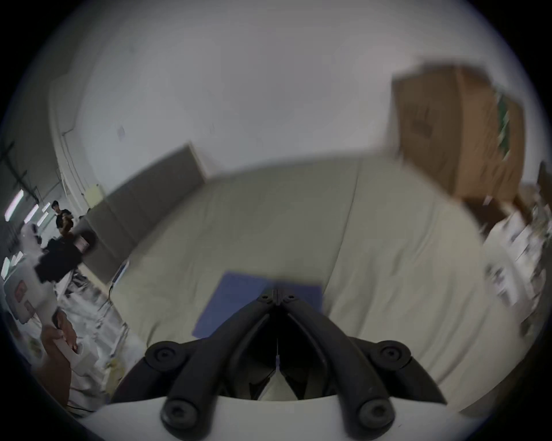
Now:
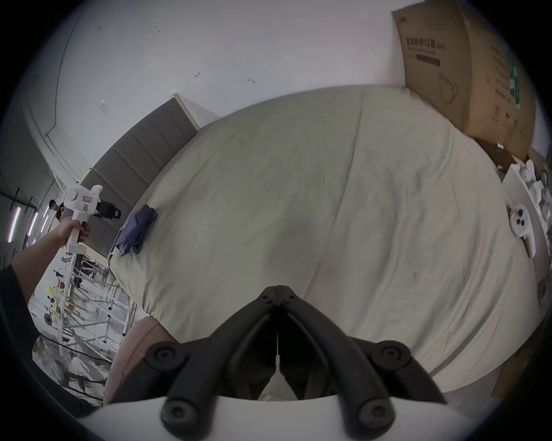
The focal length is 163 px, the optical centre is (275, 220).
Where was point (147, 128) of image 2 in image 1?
[159, 170]
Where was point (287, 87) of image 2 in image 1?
[291, 149]
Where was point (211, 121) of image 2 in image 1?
[218, 173]
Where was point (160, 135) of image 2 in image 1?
[170, 179]
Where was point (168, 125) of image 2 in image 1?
[178, 170]
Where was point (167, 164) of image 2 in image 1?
[174, 209]
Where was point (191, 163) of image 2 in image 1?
[197, 217]
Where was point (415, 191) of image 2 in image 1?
[391, 273]
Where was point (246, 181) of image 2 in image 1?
[248, 254]
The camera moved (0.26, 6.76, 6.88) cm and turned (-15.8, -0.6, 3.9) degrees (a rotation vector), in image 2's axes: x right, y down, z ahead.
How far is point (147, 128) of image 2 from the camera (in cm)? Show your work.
Match in image 1: (159, 170)
Lens distortion: too large to triangulate
Depth by eye ≈ 71.1 cm
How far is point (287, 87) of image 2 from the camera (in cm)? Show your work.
Match in image 1: (291, 149)
Lens distortion: too large to triangulate
Depth by eye ≈ 78.0 cm
